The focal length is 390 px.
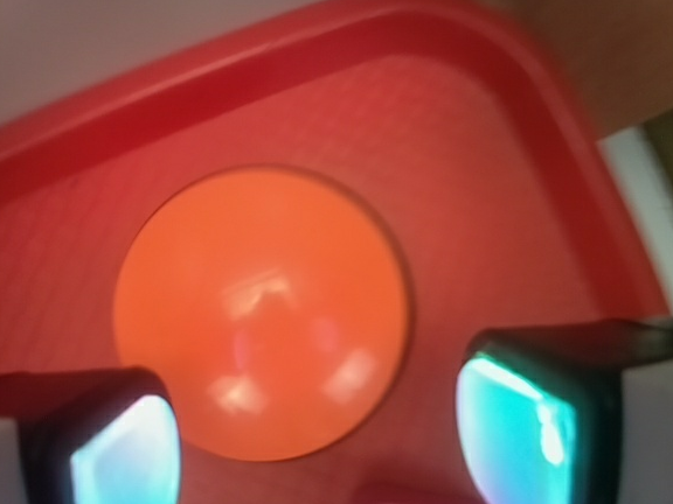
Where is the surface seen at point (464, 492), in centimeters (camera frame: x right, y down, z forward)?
(4.1, 7.6, 11.9)

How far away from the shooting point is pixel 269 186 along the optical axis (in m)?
0.094

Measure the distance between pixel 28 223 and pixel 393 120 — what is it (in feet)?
0.403

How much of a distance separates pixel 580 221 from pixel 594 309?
0.031 metres

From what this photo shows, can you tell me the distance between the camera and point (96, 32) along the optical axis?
112 mm

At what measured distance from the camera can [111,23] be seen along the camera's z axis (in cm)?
11.2

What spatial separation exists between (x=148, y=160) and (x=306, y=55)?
0.061 m

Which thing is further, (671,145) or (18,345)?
(671,145)

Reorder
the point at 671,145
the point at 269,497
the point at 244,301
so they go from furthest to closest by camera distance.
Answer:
1. the point at 671,145
2. the point at 269,497
3. the point at 244,301

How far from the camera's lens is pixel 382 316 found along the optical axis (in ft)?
0.303

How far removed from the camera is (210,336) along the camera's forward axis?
88mm

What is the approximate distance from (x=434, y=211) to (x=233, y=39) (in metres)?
0.083

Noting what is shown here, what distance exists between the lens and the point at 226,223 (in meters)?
0.091

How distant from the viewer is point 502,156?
0.133m

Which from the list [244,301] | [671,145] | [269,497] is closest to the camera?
[244,301]

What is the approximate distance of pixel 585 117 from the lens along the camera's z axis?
0.122 metres

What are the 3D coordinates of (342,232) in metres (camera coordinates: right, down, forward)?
(0.002, -0.005, 0.094)

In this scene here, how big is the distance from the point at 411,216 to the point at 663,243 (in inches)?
4.10

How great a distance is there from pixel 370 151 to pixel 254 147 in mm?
38

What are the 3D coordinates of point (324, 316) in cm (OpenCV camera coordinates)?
(-0.3, 1.5, 9.1)

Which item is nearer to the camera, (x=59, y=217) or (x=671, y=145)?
(x=59, y=217)

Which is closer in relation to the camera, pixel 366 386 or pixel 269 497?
pixel 366 386

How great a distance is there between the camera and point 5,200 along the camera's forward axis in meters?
0.112
